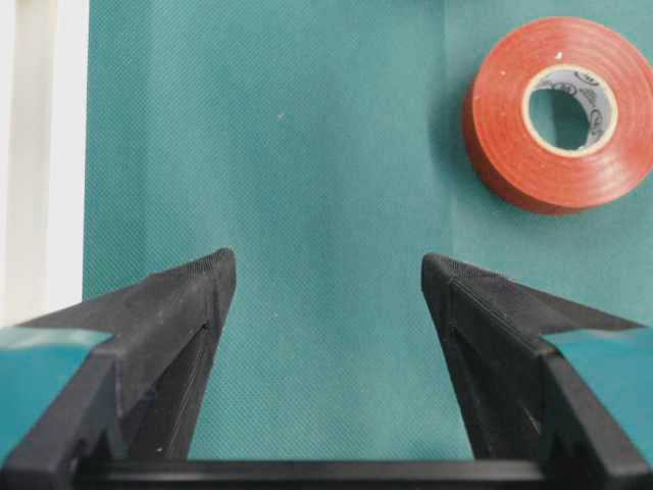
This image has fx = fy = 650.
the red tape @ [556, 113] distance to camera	26.1 cm
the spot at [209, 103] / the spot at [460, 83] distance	10.0 cm
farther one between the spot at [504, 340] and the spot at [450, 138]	the spot at [450, 138]
